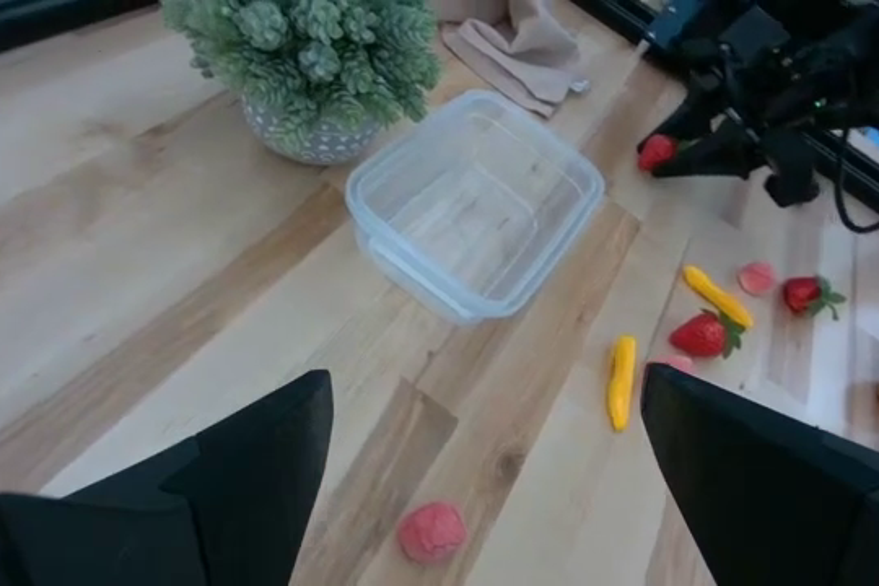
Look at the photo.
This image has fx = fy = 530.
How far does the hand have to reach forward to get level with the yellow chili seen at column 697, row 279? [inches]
12.3 inches
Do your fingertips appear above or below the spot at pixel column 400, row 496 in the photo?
Above
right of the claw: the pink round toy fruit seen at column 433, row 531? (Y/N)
N
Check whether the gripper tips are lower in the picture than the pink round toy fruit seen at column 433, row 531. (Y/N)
N
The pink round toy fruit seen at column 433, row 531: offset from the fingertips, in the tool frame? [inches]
0.5 inches to the left / 5.0 inches down / 3.7 inches forward
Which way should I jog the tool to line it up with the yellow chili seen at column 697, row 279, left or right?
Right
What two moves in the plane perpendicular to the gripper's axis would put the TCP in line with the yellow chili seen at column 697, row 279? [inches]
7.9 inches to the right / 3.0 inches down
